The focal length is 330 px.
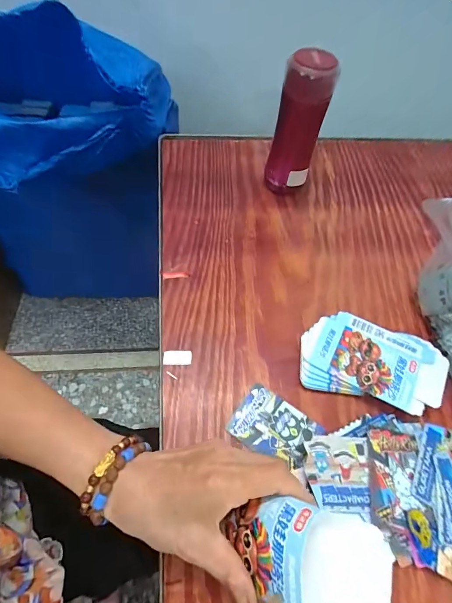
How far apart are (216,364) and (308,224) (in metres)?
0.277

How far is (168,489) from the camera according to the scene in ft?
0.726

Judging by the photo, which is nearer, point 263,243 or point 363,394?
point 363,394

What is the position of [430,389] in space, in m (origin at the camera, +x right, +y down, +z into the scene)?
(0.222, 0.096, 0.360)

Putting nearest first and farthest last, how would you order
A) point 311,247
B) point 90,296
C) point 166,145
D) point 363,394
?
point 363,394 < point 311,247 < point 166,145 < point 90,296

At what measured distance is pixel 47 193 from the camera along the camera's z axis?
0.714 m

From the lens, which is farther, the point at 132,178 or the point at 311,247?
the point at 132,178

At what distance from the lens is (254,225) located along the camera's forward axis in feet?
1.673

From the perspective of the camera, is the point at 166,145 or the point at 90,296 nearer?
the point at 166,145

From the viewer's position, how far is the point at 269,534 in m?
0.215

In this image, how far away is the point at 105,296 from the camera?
3.809 ft

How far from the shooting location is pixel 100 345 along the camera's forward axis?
3.534 feet

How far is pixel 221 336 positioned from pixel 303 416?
0.128 metres

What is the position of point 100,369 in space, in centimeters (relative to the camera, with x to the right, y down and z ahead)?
(-39.0, 21.1, 103.3)

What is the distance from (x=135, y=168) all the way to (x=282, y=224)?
302mm

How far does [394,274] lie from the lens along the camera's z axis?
1.577ft

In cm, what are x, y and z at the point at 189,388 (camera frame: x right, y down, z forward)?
(-4.0, 9.6, 36.7)

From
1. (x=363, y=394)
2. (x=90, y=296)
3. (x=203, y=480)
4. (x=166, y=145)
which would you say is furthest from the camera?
(x=90, y=296)

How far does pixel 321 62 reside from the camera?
41.4 centimetres

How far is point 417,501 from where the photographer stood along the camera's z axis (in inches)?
12.10

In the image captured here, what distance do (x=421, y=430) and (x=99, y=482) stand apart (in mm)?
314

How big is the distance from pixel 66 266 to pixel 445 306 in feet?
3.059

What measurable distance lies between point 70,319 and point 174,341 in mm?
864
